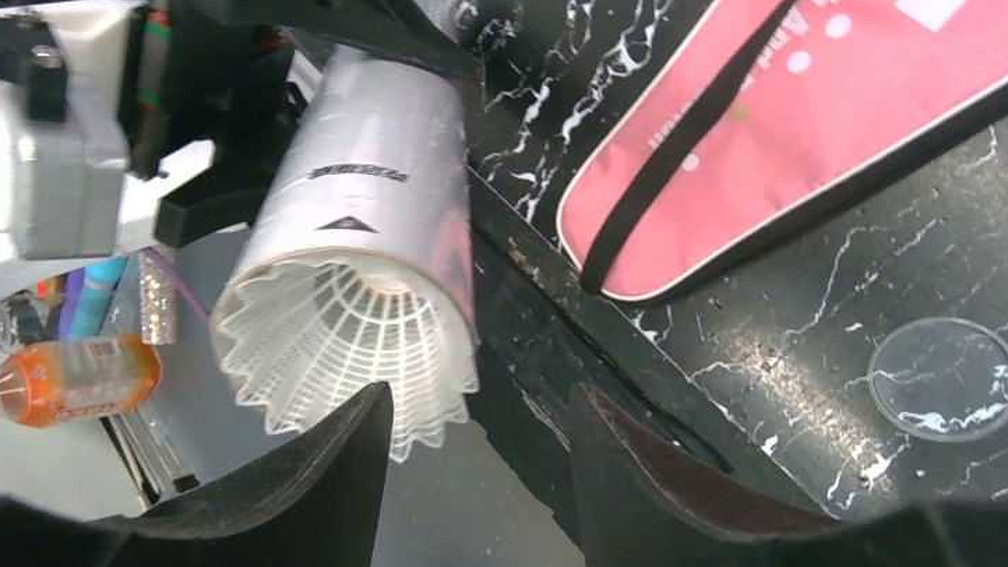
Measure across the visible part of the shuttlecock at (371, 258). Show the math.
Physical size ≈ 5.7 cm
Endpoints: (258, 225), (472, 289)
Size in pixels = sqrt((472 - 258)^2 + (289 - 225)^2) = 223 px
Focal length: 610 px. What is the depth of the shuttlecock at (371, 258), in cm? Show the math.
Depth = focal length * physical size / size in pixels = 610 * 5.7 / 223 = 15.6 cm
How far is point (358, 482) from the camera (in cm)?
11.0
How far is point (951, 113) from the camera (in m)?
0.298
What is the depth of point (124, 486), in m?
2.353
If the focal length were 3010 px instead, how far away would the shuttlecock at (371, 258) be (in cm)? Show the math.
Depth = focal length * physical size / size in pixels = 3010 * 5.7 / 223 = 76.9 cm
